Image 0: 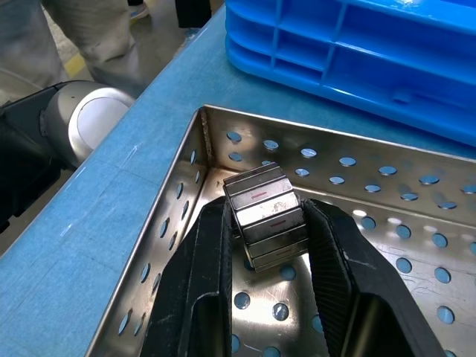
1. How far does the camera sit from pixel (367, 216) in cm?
12.3 cm.
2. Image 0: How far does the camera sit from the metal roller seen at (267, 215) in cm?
Close to 9.1 cm.
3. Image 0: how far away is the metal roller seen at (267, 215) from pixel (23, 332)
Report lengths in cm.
Approximately 9.4 cm.
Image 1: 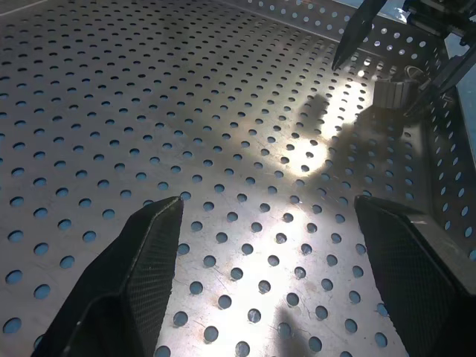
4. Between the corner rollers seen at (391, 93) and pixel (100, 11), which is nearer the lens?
Going with the corner rollers seen at (391, 93).
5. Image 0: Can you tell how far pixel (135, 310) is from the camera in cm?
Close to 8.8 cm.
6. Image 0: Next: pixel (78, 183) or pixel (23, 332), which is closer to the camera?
Pixel (23, 332) sits closer.
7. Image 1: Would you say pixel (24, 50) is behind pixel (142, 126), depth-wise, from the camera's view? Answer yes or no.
Yes
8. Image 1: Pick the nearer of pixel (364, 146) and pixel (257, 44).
Pixel (364, 146) is the nearer one.
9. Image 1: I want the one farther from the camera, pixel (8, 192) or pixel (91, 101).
Pixel (91, 101).
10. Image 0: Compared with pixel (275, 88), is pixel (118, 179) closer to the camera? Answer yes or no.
Yes
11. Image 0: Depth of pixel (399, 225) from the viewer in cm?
Somewhere near 12.0 cm.
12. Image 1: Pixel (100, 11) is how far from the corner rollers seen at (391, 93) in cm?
roughly 30.7 cm
